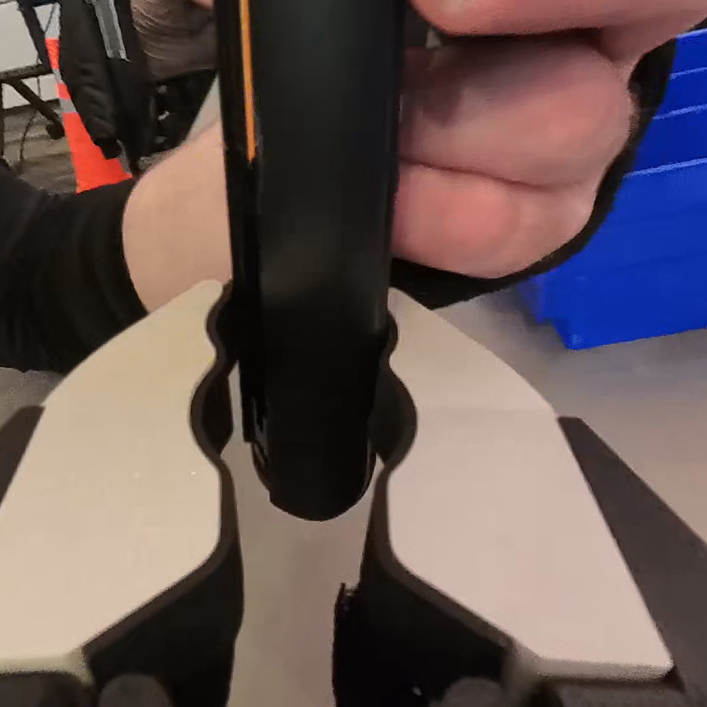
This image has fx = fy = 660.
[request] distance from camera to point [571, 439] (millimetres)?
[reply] about 92 mm
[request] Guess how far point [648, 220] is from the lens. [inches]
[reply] about 12 in
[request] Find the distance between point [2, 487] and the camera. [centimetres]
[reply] about 8 cm
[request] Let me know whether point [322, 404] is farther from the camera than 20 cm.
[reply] no
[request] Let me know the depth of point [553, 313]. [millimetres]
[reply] about 351 mm
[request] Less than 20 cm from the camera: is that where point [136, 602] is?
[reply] yes
